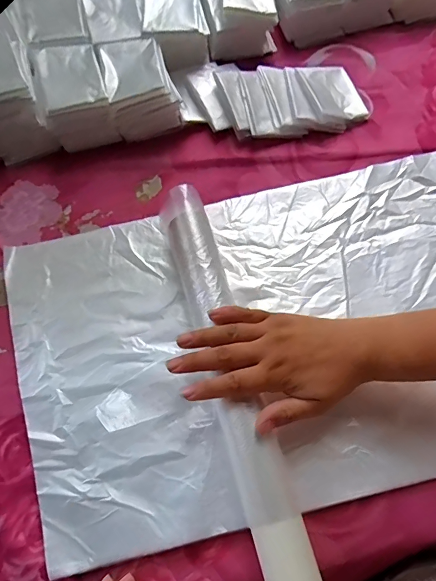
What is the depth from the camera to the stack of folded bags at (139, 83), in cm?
44.4
